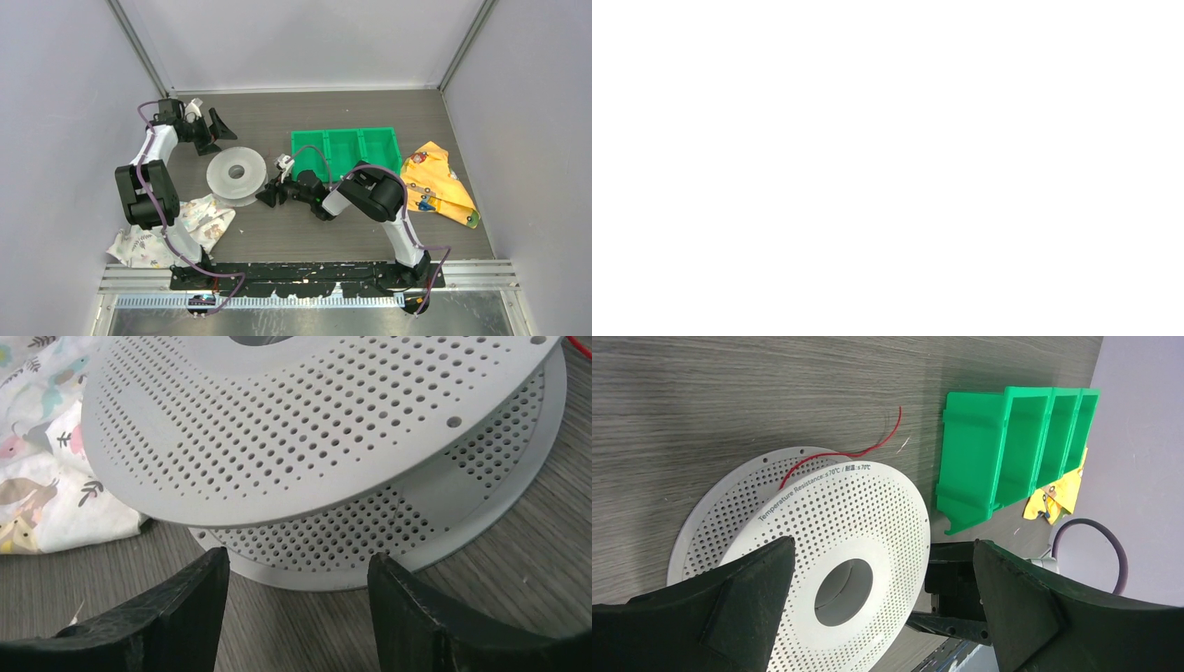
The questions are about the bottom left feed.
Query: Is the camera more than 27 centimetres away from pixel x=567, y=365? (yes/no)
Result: No.
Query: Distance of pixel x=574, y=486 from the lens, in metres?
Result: ~0.139 metres.
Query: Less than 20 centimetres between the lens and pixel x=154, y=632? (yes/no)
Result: Yes.
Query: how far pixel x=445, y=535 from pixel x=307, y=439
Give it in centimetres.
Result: ~7.3 centimetres.
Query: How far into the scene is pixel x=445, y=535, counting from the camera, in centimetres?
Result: ~14.9 centimetres.
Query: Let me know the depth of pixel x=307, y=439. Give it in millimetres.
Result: ~109 millimetres.
